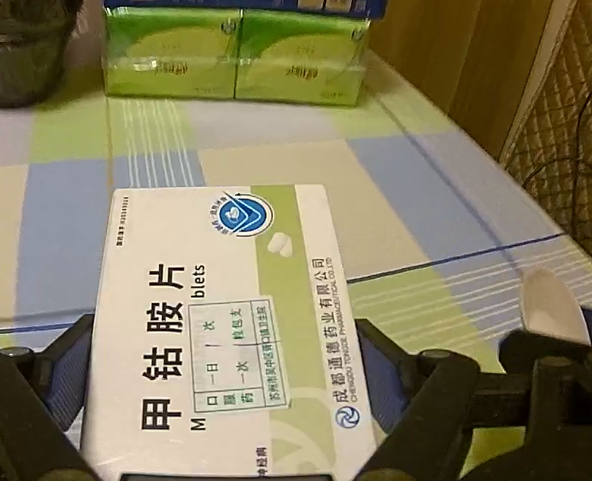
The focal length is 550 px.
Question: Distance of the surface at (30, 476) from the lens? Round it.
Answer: 6 centimetres

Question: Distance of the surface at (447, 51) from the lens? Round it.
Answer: 88 centimetres

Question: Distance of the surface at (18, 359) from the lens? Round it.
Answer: 10 centimetres

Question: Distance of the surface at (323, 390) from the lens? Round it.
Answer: 13 centimetres

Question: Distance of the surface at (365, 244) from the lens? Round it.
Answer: 41 centimetres

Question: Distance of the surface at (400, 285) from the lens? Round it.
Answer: 38 centimetres

